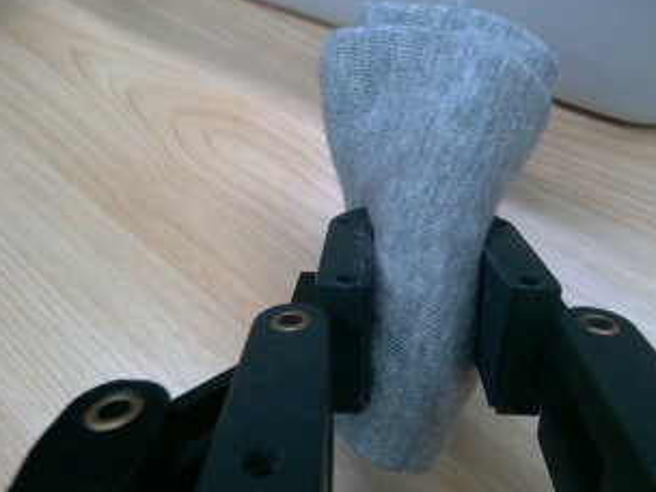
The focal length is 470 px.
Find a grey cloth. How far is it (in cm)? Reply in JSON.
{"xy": [439, 76], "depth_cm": 8.0}
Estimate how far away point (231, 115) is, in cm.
18.7
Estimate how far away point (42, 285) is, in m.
0.157
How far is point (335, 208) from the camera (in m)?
0.159
